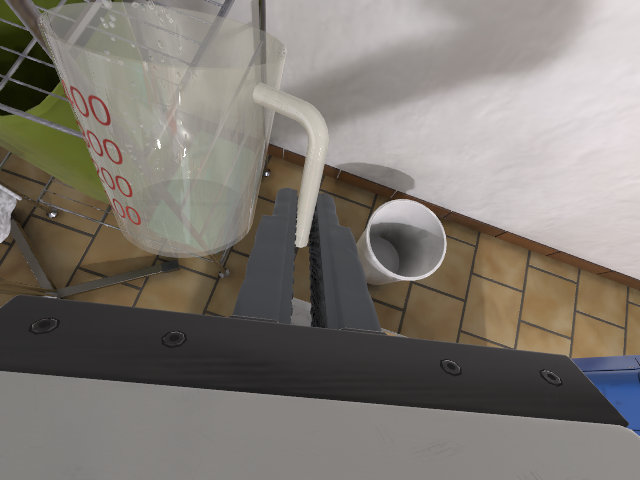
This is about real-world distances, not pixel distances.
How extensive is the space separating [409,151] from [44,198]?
117.2cm

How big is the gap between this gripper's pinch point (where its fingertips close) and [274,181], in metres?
1.083

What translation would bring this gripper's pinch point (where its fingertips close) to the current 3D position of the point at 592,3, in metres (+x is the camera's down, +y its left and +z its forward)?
(-0.340, -0.422, 0.319)

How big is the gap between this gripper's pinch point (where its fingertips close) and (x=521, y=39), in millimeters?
637

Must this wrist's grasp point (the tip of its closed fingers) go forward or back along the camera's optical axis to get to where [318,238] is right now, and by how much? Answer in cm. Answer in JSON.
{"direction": "back", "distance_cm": 5.5}

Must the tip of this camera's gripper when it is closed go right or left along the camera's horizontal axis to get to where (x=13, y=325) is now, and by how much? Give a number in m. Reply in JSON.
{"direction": "left", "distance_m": 0.048}

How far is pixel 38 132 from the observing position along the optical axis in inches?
22.63

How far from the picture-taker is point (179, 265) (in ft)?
3.741

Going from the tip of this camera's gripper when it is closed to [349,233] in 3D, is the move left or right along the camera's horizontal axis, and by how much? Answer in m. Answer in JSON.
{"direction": "right", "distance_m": 0.023}

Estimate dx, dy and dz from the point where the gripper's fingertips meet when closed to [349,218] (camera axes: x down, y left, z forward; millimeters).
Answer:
(-60, -117, 1057)

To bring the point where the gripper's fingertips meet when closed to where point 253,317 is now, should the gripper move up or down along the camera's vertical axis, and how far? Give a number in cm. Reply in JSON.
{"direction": "down", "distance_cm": 3.9}

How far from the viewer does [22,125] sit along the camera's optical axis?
0.548 metres

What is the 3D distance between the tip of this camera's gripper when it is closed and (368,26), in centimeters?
62.8

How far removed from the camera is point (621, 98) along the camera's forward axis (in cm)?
65.2

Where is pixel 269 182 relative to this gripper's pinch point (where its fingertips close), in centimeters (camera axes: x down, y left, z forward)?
(-19.0, 17.3, 105.0)

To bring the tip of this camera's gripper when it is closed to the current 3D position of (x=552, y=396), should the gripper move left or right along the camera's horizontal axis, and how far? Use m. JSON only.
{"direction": "right", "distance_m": 0.059}

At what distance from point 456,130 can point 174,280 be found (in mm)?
943

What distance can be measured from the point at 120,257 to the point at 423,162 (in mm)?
998

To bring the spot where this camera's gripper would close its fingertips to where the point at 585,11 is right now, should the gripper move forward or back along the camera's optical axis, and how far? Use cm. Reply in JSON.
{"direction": "forward", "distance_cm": 33.2}

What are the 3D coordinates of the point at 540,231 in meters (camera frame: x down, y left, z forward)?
(-0.029, -0.756, 1.192)
